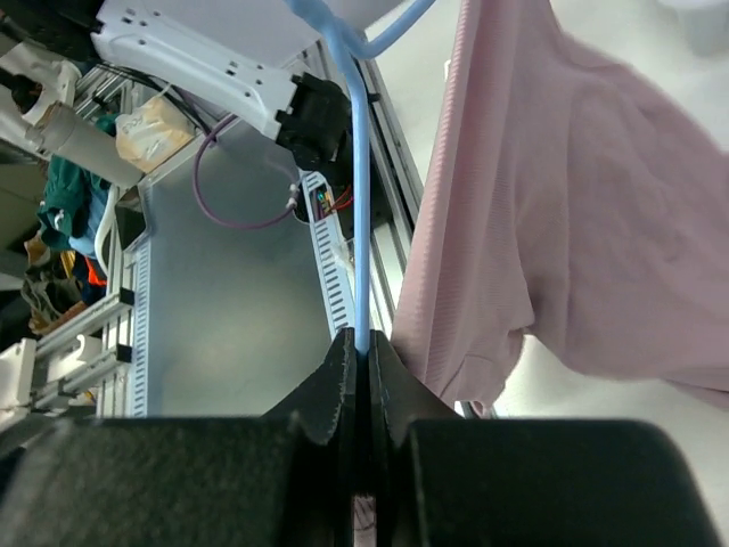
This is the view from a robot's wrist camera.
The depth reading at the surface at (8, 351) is 83 centimeters.
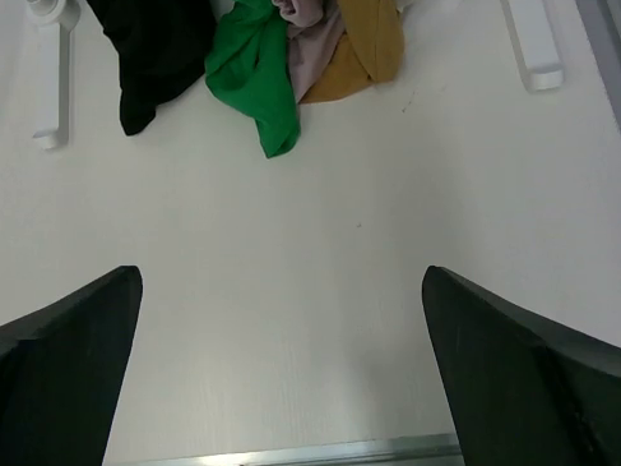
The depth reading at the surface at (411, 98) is 49 centimeters.
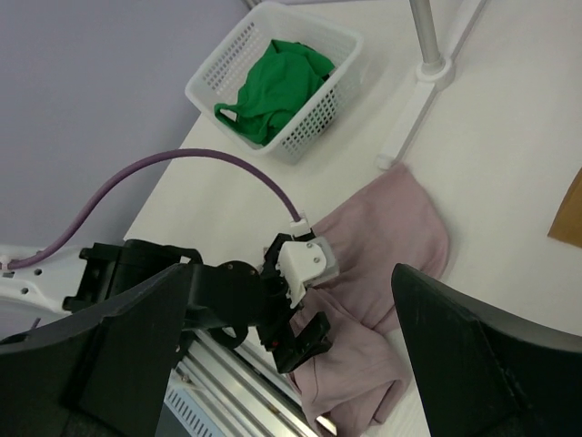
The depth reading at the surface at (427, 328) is 11 centimeters.
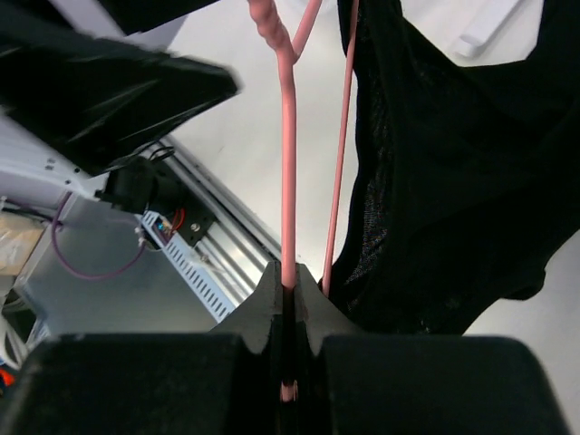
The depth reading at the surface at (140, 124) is 17 centimeters.
